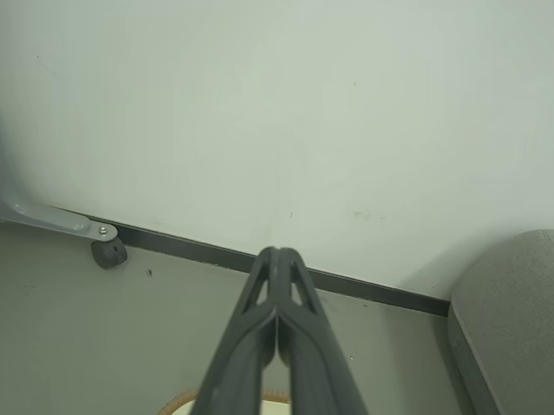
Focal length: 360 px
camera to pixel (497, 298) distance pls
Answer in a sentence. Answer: It's 23.5 inches away.
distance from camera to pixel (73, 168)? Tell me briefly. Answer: Approximately 24.7 inches.
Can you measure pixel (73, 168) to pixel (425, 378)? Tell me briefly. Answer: ~30.1 inches
